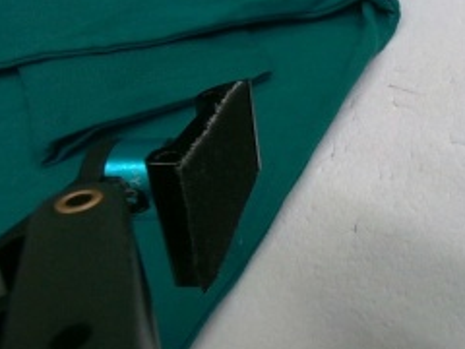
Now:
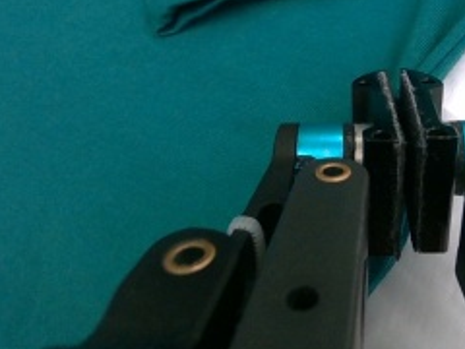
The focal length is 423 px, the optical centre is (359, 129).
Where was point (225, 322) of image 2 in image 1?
on the gripper
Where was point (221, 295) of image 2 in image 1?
on the gripper
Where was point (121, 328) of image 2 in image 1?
on the gripper
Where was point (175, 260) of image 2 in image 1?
on the gripper
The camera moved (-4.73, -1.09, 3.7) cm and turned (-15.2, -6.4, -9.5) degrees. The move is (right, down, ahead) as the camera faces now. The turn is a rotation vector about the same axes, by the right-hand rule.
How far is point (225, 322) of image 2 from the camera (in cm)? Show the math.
Same point in image 1: it moves with the camera, so can't triangulate
Estimated depth ≈ 5.6 cm
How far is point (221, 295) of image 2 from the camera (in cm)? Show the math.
Same point in image 1: it moves with the camera, so can't triangulate
Estimated depth ≈ 5.5 cm
